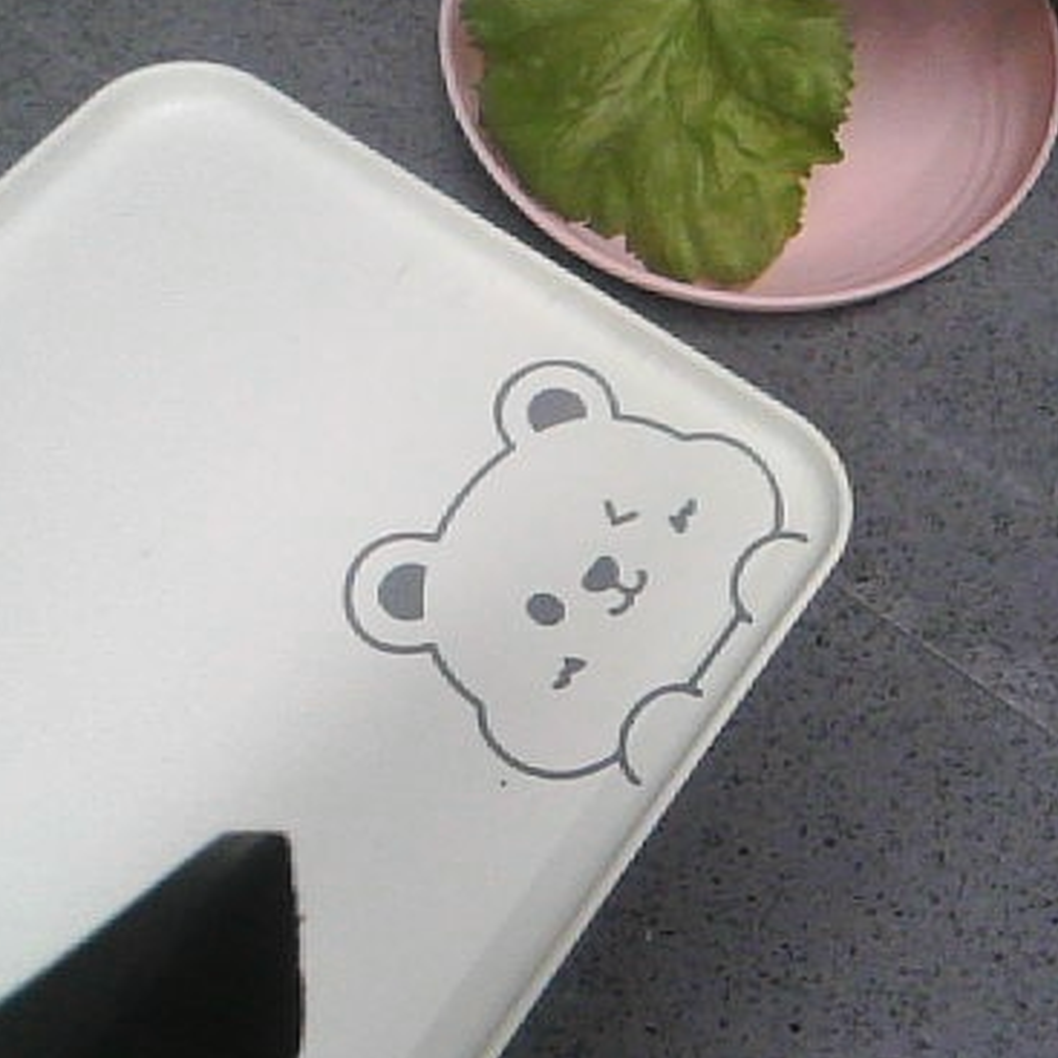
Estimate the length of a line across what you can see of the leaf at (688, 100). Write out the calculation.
True span ≈ 11.0 cm
Opposite edges: (482, 100), (846, 100)
Span in the image = 846 - 482 = 364 px
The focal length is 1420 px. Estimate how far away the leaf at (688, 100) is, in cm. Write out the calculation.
Depth = focal length · true span / span in the image = 1420 · 11.0 / 364 = 42.9 cm
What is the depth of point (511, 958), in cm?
35.7
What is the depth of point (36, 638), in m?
0.379
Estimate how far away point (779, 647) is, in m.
0.401
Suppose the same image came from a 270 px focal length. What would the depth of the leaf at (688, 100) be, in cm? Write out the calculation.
Depth = focal length · true span / span in the image = 270 · 11.0 / 364 = 8.2 cm
